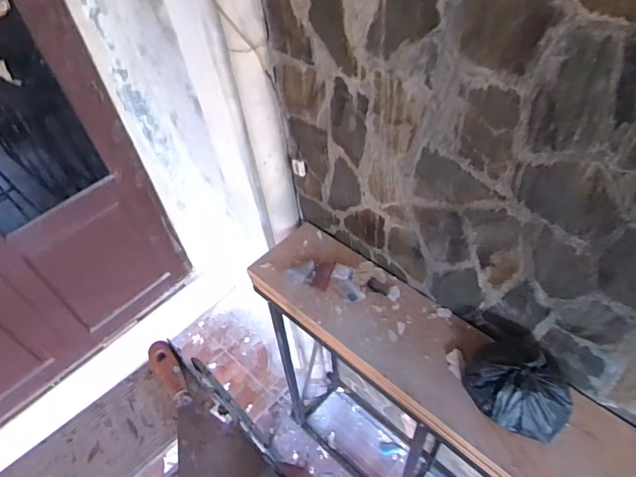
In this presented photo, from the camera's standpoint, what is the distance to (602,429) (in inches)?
44.21

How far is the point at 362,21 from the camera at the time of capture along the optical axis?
0.911 meters

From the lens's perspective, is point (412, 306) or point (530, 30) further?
point (412, 306)

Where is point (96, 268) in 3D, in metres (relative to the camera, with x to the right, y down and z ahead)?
(-1.117, 0.153, 2.170)

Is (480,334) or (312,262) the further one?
(312,262)

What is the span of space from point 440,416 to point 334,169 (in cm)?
74.4

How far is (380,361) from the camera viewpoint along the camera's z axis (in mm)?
1209

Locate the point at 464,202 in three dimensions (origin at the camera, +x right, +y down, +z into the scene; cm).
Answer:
(34.9, -8.7, 102.8)

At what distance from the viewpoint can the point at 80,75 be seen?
67.24 inches

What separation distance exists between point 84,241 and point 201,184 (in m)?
0.644

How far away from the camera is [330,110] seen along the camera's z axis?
115.6 cm

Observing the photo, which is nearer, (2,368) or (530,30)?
(530,30)

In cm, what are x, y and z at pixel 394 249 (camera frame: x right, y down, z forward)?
(23.9, 3.5, 134.2)

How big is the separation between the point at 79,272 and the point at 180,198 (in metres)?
0.614

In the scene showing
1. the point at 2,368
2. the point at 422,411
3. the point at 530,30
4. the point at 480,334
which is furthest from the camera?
the point at 2,368

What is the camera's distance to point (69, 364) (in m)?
2.267

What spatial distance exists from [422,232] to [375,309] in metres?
0.302

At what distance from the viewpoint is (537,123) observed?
0.785 meters

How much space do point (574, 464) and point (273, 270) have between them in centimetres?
97.2

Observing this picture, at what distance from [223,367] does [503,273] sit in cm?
195.9

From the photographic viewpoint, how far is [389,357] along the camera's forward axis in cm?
122.1

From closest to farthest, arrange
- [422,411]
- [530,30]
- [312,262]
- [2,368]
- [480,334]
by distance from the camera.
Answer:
[530,30]
[422,411]
[480,334]
[312,262]
[2,368]

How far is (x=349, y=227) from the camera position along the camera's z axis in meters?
1.443
